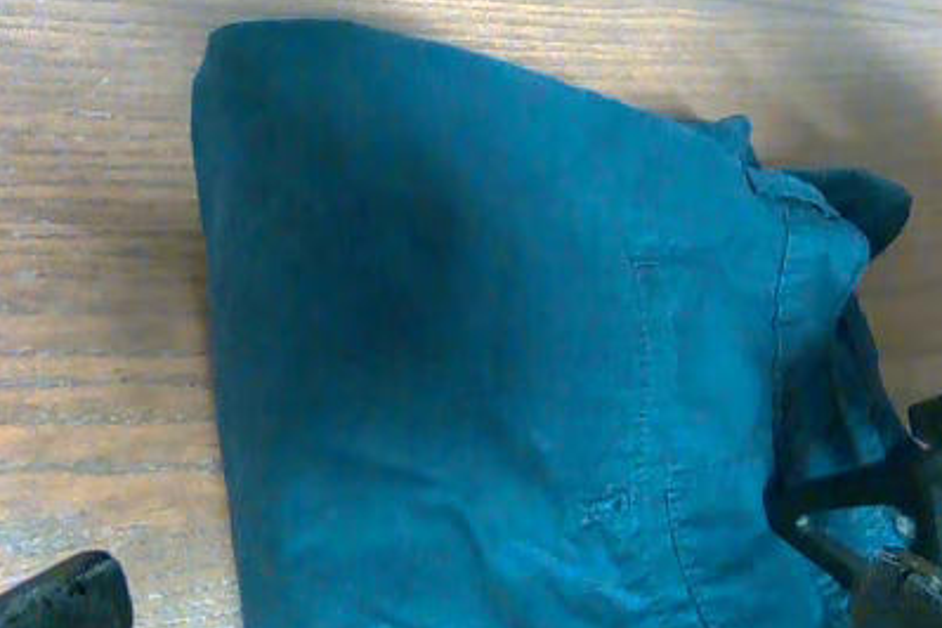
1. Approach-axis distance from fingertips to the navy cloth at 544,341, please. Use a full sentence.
Moving straight along its axis, the tool tip reaches the level of the navy cloth at 544,341 after 6.9 in.
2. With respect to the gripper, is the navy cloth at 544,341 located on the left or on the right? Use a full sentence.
Aligning the TCP with the navy cloth at 544,341 requires a shift to the right.
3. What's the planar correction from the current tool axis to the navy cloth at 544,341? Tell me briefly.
It's 0.7 in to the right and 2.2 in down.
